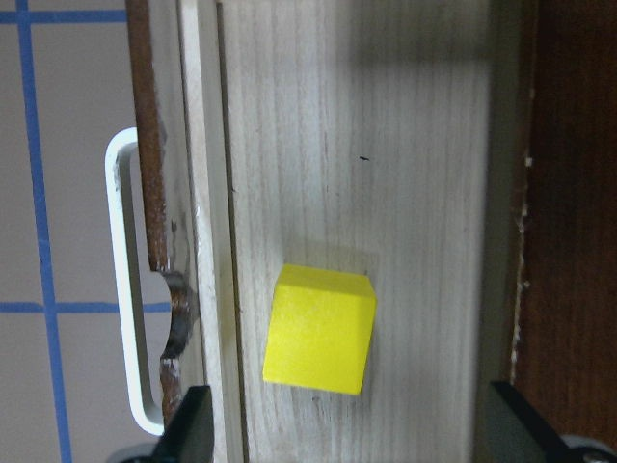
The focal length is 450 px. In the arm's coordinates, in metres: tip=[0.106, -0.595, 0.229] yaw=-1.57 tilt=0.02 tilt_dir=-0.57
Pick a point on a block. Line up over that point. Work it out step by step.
Block: at (322, 317)
Spot straight below the gripper: (337, 344)
Error right in the picture ~ -0.006 m
Error up in the picture ~ 0.013 m
Picture right, in the arm's axes = (cos(yaw), sin(yaw)) = (cos(-1.57), sin(-1.57)) = (0.001, -1.000)
Picture up, in the arm's axes = (-sin(yaw), cos(yaw)) = (1.000, 0.001)
Move = error right * picture right + error up * picture up = -0.006 * (0.001, -1.000) + 0.013 * (1.000, 0.001) = (0.013, 0.006) m
Goal = tip + move = (0.106, -0.595) + (0.013, 0.006) = (0.119, -0.589) m
Distance to move = sqrt(0.013**2 + 0.006**2) = 0.014 m
Lined up to begin with (within 0.02 m)? 0.014 < 0.02, so yes
